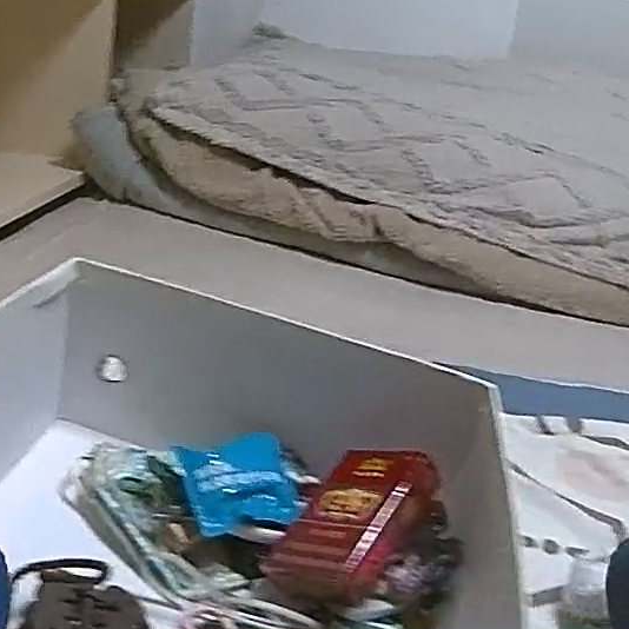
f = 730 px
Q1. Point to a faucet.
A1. Faucet not visible.

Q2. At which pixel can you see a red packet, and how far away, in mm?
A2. column 363, row 524, 335 millimeters

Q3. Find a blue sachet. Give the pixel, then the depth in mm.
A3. column 239, row 465, 390 millimeters

